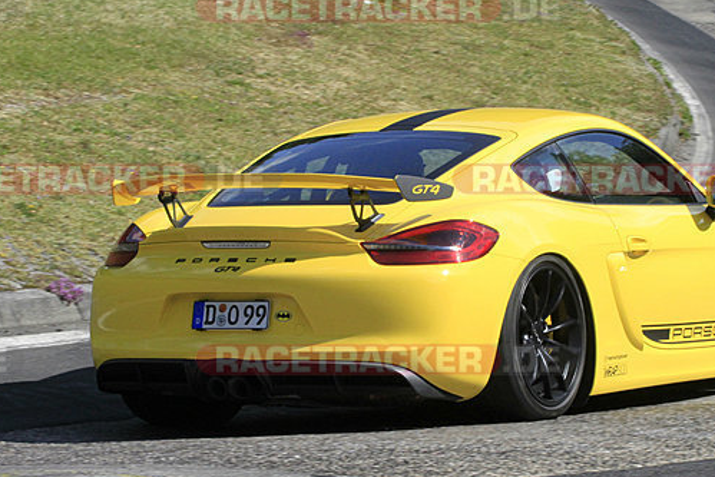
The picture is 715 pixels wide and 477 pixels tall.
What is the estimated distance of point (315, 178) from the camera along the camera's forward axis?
520 inches

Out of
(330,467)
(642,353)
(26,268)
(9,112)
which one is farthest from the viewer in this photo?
(9,112)

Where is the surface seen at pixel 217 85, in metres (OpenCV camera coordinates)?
(-1.46, -1.60, 32.91)

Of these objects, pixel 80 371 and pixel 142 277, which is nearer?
pixel 142 277

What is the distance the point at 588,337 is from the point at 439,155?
1.05 metres

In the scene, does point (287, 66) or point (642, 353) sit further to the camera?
point (287, 66)

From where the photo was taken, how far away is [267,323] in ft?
42.4

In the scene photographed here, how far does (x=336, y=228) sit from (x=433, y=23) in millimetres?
28411

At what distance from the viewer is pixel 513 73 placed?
37474 millimetres

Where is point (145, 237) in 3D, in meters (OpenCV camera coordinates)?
(-0.93, -0.01, 13.86)

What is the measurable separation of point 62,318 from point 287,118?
11286 mm

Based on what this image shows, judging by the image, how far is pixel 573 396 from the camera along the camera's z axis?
45.7ft

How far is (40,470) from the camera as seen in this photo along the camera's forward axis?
11.8m

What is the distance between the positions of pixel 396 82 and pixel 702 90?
15.1ft

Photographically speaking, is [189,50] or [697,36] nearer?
[189,50]

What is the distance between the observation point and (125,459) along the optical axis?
1254cm

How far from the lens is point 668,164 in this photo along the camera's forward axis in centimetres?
1588

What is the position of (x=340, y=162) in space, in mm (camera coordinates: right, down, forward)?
(-78, -346, 14397)

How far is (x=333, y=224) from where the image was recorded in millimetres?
13056

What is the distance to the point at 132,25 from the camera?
1419 inches

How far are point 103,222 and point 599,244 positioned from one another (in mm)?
10327

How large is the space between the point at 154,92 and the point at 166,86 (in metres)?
0.61

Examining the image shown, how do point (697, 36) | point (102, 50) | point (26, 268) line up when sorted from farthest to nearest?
point (697, 36) → point (102, 50) → point (26, 268)
